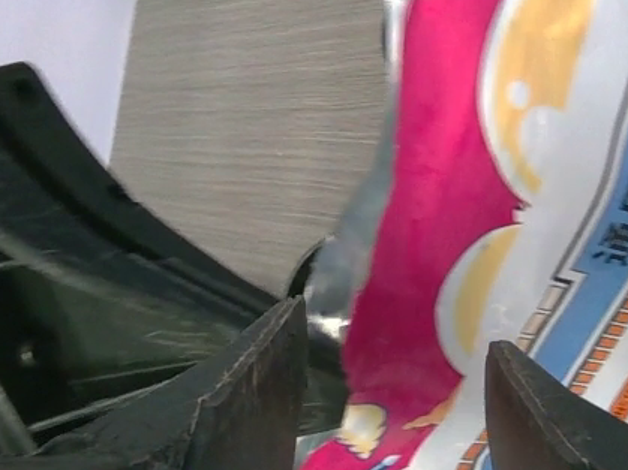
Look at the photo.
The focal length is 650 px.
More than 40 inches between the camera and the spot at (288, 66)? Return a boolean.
False
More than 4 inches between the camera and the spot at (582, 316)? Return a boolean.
True
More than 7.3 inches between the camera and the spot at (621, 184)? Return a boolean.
False
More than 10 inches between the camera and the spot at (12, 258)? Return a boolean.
False
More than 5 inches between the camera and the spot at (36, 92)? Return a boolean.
True
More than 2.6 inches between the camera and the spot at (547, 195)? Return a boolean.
True
